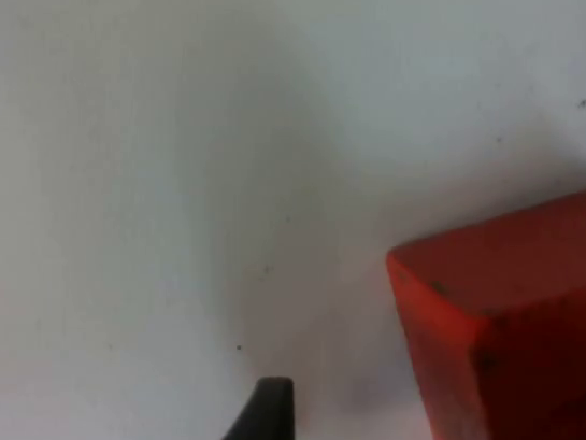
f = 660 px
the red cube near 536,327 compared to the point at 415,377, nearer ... the red cube near 536,327
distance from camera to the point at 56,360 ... 13cm
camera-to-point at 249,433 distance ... 9cm
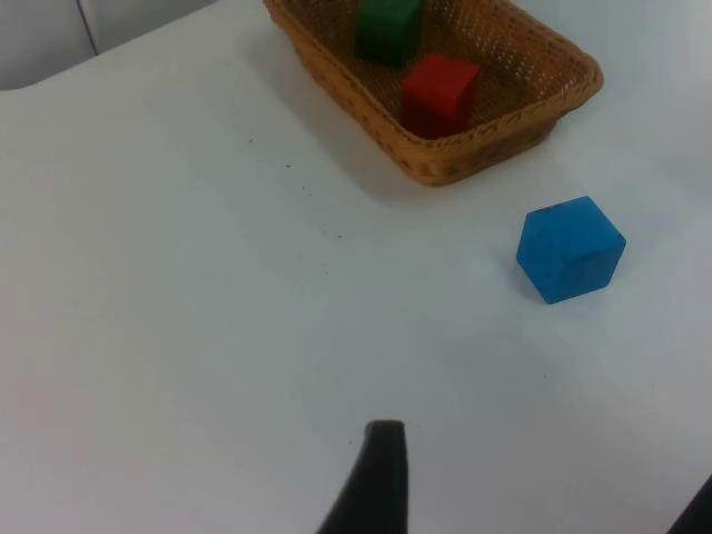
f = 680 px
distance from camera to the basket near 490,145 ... 53cm
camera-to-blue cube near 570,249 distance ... 46cm
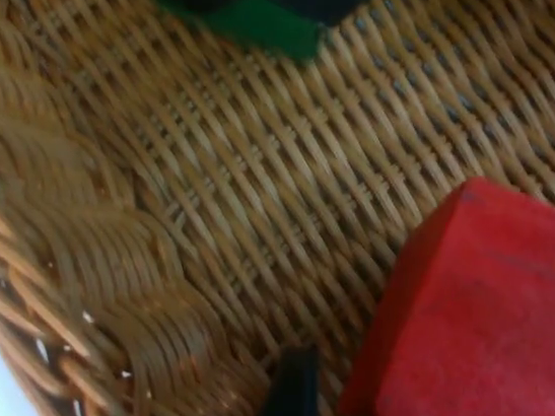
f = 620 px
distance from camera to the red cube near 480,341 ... 11cm
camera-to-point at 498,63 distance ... 18cm
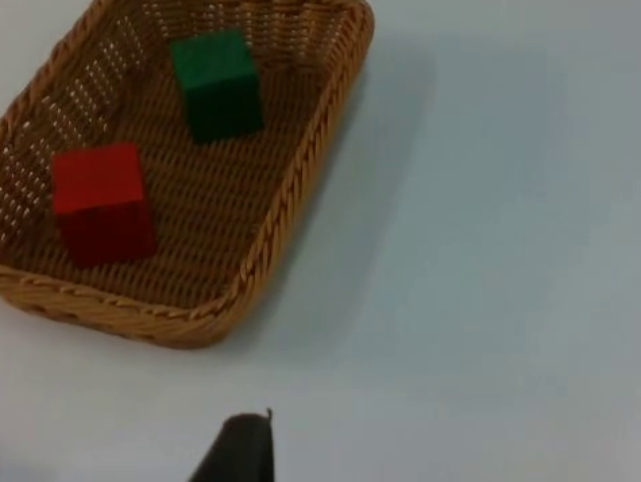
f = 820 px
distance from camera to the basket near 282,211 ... 45cm
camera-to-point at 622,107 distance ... 58cm
